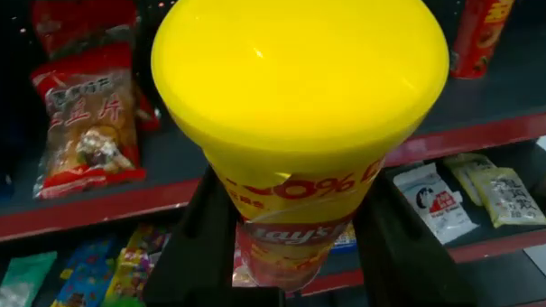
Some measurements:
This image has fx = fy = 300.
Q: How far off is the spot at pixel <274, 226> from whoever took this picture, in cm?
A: 8.2 cm
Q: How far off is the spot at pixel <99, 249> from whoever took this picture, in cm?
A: 81.8 cm
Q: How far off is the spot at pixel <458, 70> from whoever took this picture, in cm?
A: 56.9 cm
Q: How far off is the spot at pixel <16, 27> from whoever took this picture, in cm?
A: 56.0 cm
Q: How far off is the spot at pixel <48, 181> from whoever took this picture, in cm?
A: 45.8 cm
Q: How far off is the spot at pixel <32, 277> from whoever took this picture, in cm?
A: 77.0 cm
